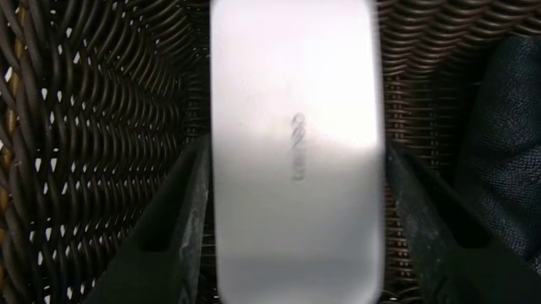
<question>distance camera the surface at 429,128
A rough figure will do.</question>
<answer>approx. 20 centimetres</answer>
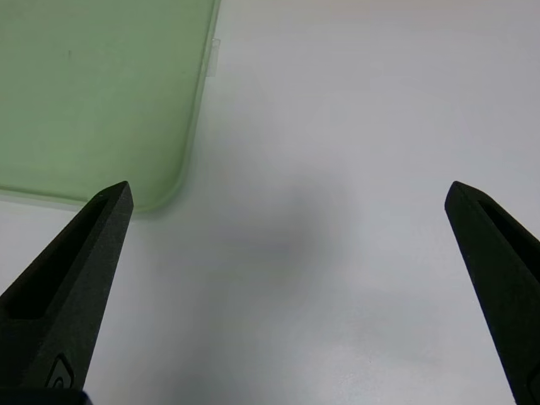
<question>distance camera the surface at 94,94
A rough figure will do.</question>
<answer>approx. 30 centimetres</answer>
